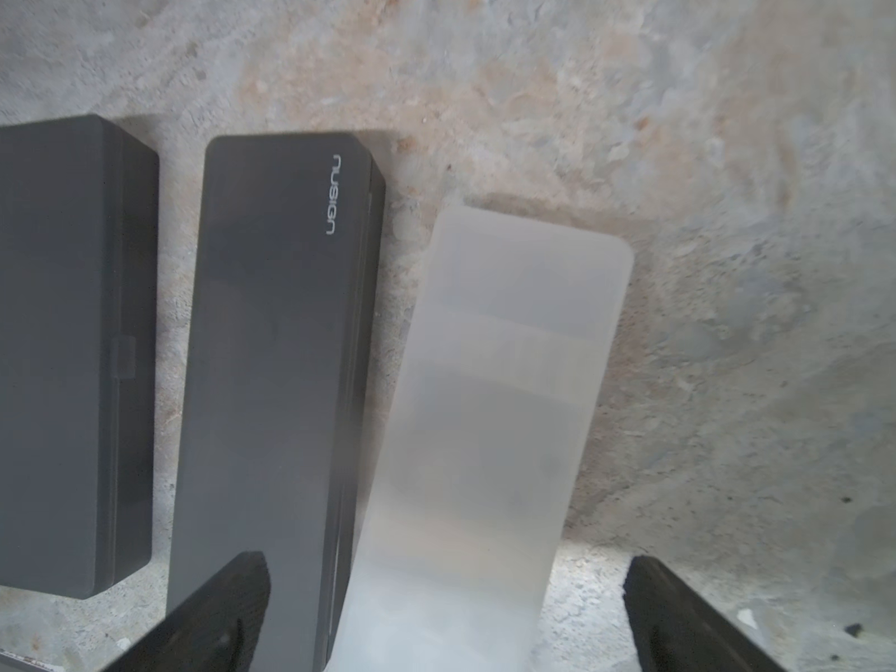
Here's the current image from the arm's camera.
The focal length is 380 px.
Any matte black flat pencil case in view? Answer yes or no.
=> yes
